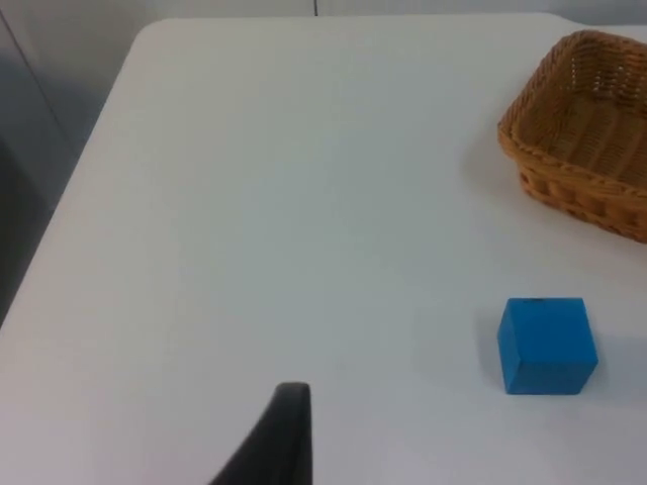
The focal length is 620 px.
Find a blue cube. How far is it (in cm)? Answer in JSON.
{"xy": [546, 345], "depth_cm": 40.3}
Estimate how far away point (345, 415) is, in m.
0.431
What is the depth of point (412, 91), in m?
0.646
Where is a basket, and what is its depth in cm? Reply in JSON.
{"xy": [576, 186], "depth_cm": 47.2}
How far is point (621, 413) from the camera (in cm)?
42.2
